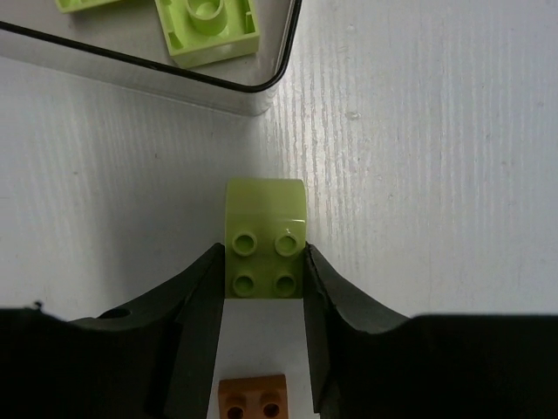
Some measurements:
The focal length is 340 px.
estimated 3D distance, the orange lego at pixel [258, 397] to the small green brick at pixel [266, 209] = 8.9 centimeters.
max dimension of the small green brick at pixel [266, 209] = 4.7 centimeters.
the small green brick at pixel [266, 209] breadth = 3.1 centimeters.
